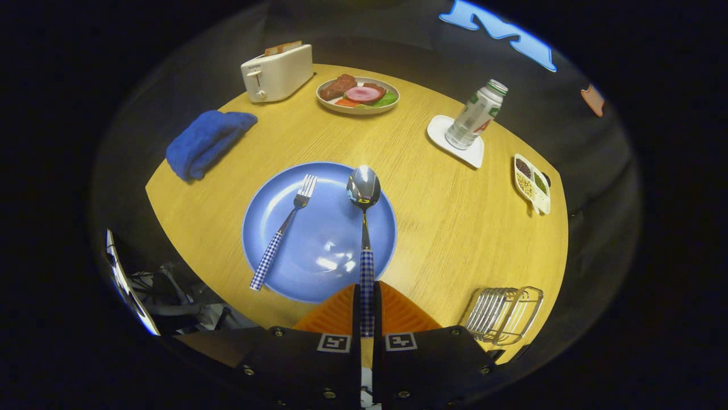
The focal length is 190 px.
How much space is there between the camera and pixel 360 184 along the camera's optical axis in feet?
0.676

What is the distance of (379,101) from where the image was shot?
0.362 m

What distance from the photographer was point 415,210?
10.99 inches

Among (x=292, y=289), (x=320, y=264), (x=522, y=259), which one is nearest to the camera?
(x=292, y=289)

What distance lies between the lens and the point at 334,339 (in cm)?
6.2

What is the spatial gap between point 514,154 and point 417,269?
0.481 m

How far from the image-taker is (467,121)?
278mm

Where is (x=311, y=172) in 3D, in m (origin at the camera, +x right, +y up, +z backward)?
(-0.083, 0.068, -0.259)

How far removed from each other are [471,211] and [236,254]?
38.6cm

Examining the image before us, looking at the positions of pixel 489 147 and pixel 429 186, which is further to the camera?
pixel 489 147

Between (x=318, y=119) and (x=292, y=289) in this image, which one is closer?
(x=292, y=289)

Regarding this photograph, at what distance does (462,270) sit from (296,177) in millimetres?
296

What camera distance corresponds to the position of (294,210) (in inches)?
9.63

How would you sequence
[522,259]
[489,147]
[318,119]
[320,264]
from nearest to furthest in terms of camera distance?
[320,264] → [522,259] → [318,119] → [489,147]

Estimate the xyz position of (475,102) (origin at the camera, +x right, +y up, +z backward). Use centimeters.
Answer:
(19.1, 22.6, -23.6)

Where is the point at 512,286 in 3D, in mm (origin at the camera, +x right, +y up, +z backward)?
(265, -157, -241)

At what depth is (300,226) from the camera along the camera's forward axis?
242mm

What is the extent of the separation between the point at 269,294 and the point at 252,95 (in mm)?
521

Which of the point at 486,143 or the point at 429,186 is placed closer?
the point at 429,186

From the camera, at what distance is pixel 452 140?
343mm

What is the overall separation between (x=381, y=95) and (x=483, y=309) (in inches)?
20.84

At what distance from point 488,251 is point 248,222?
1.224 ft

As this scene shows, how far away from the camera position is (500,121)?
0.437 metres
